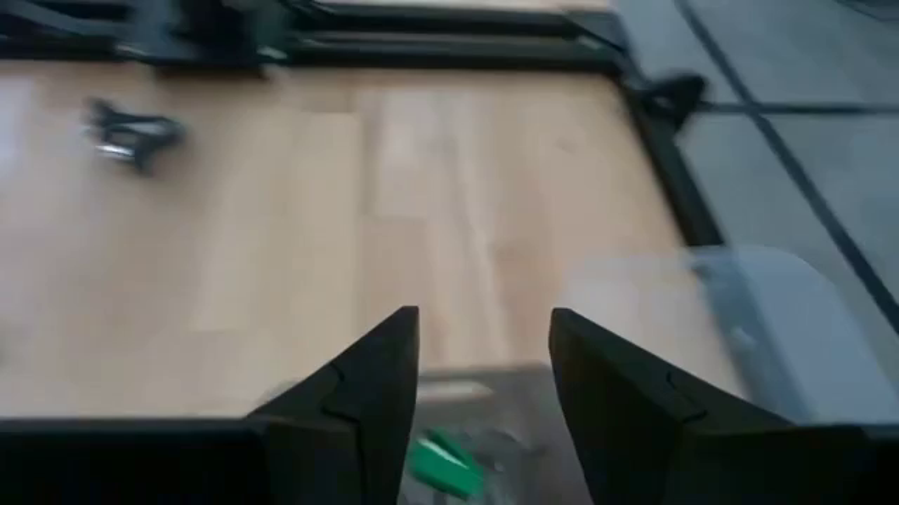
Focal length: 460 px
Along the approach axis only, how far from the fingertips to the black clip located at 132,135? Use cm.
About 24.0 cm
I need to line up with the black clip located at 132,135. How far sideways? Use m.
0.238 m left
